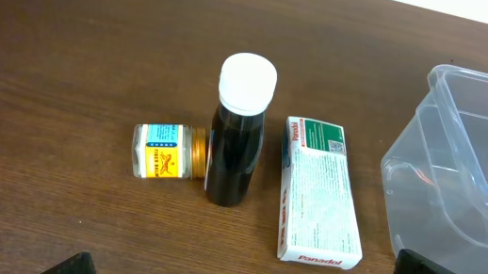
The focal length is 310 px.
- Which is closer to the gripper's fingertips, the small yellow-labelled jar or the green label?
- The small yellow-labelled jar.
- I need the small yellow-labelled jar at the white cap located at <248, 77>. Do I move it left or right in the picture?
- Right.
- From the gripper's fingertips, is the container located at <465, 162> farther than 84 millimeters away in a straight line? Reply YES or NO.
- YES.
